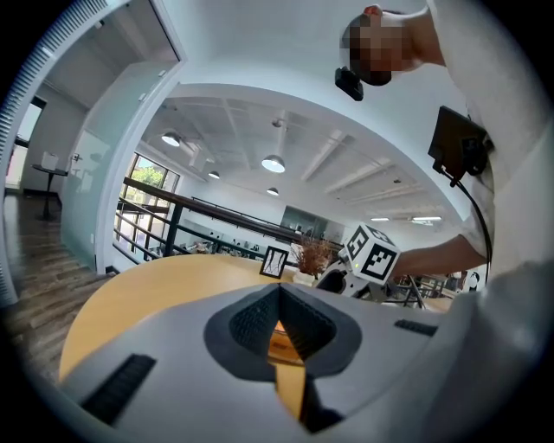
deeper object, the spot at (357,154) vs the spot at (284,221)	the spot at (284,221)
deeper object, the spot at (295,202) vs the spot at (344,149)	the spot at (295,202)
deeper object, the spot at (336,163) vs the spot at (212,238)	the spot at (336,163)
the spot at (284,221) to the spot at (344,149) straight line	3.7 m
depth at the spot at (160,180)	4.1 m
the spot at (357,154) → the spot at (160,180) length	7.1 m
